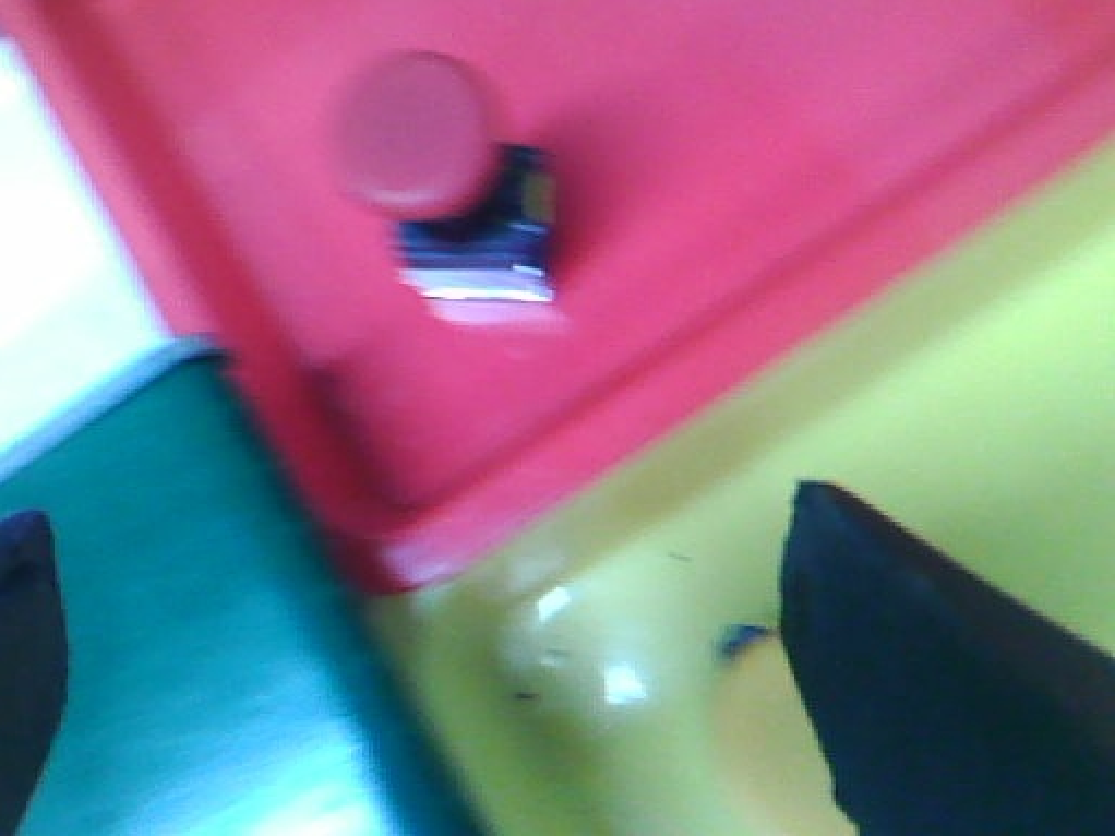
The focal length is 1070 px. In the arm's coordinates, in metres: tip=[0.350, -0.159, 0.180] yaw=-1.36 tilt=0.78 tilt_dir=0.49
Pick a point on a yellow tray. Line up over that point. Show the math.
Yellow tray: at (588, 710)
Going straight down, the gripper lands at: (611, 662)
Gap right in the image ≈ -0.006 m
Gap up in the image ≈ -0.011 m
Image right, in the arm's axes = (cos(yaw), sin(yaw)) = (cos(-1.36), sin(-1.36)) = (0.209, -0.978)
Image up, in the arm's axes = (-sin(yaw), cos(yaw)) = (0.978, 0.209)
Move = gap right × image right + gap up × image up = -0.006 × (0.209, -0.978) + (-0.011) × (0.978, 0.209) = (-0.012, 0.004) m
Goal = tip + move = (0.350, -0.159) + (-0.012, 0.004) = (0.338, -0.155) m
Distance to move = √((-0.012)² + 0.004²) = 0.013 m
Lined up before moving (within 0.02 m)? 0.013 < 0.02, so yes
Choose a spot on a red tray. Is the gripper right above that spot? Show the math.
Red tray: at (797, 29)
Going straight down, the gripper lands at: (611, 662)
Gap right in the image ≈ 0.065 m
Gap up in the image ≈ 0.162 m
Image right, in the arm's axes = (cos(yaw), sin(yaw)) = (cos(-1.36), sin(-1.36)) = (0.209, -0.978)
Image up, in the arm's axes = (-sin(yaw), cos(yaw)) = (0.978, 0.209)
Move = gap right × image right + gap up × image up = 0.065 × (0.209, -0.978) + 0.162 × (0.978, 0.209) = (0.172, -0.030) m
Goal = tip + move = (0.350, -0.159) + (0.172, -0.030) = (0.522, -0.189) m
Distance to move = √(0.172² + (-0.030)²) = 0.175 m
Lined up (within 0.02 m)? 0.175 ≥ 0.02, so no
